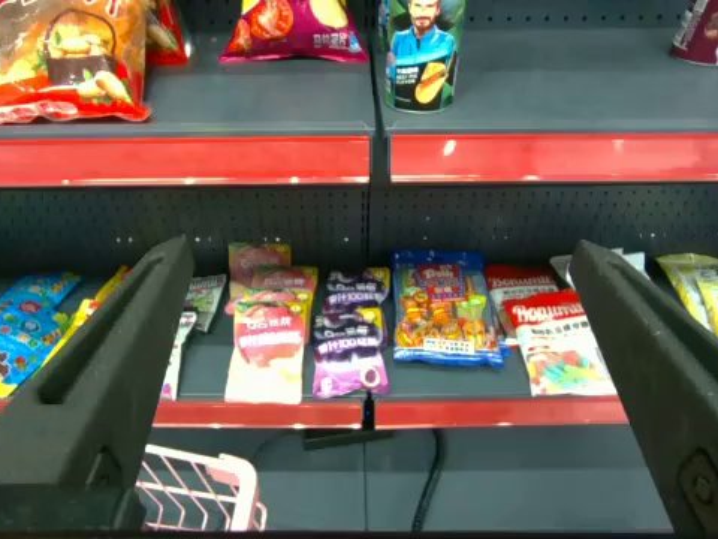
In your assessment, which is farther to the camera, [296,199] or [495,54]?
[296,199]

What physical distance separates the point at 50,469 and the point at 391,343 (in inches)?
27.17

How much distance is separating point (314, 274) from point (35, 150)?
0.488 m

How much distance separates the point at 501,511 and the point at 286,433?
468mm

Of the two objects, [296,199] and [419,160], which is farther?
[296,199]

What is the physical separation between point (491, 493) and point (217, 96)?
35.74 inches

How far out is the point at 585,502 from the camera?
38.71 inches

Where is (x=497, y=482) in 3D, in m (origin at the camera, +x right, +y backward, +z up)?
(0.288, -0.998, -0.443)

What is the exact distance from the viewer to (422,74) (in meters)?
0.423

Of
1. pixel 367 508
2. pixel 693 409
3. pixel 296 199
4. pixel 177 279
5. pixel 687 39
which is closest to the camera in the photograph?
pixel 693 409

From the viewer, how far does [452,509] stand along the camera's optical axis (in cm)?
95.9

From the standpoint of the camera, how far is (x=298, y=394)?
2.234ft

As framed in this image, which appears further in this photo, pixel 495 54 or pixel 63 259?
pixel 63 259

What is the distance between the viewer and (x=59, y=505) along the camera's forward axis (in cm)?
6.2

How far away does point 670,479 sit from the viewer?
3.49 inches

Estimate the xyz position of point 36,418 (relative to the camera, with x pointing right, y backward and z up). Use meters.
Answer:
(-0.051, -0.075, -0.024)

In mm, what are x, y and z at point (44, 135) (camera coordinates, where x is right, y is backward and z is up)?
(-268, -408, 114)

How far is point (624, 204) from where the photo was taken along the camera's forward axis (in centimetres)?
83.2

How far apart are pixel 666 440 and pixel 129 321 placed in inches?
4.20

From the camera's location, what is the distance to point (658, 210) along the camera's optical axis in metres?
0.844

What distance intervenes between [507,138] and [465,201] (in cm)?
41.3

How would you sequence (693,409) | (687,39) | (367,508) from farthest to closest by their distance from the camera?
(367,508) > (687,39) > (693,409)

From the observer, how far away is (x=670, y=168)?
0.418 metres
